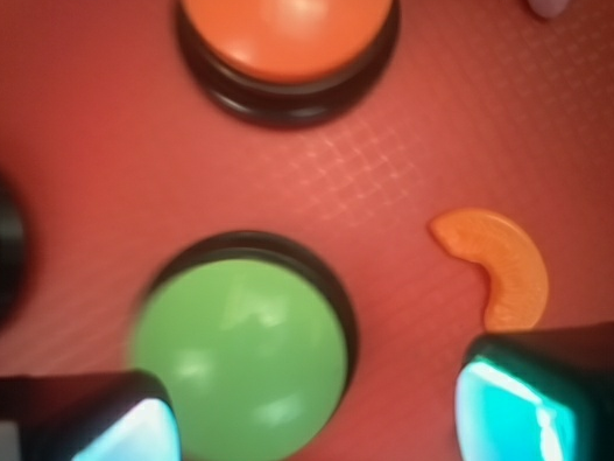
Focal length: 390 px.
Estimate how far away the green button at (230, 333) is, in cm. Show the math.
Actual span ≈ 7.0 cm
Edge pixels: (191, 267), (298, 449)
Apparent span = √((298 − 191)² + (449 − 267)²) = 211 px
Depth = focal length × actual span / apparent span = 390 × 7.0 / 211 = 12.9 cm
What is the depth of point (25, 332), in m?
0.150
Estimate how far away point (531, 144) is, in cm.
16.1
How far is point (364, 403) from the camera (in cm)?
16.1
